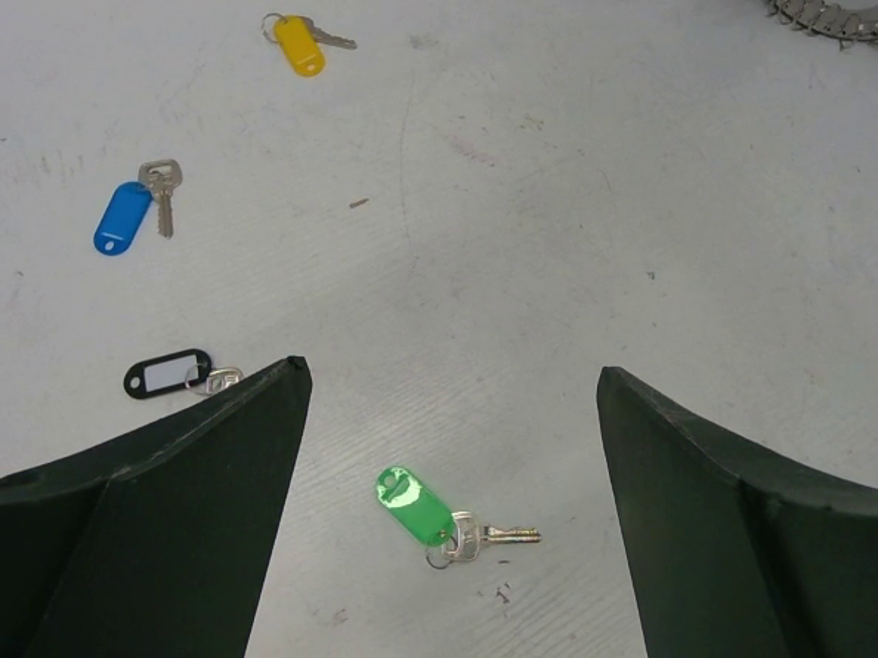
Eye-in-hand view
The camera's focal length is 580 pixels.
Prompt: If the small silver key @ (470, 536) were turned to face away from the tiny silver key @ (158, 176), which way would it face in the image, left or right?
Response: right

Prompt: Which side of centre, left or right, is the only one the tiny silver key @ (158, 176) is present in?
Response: left

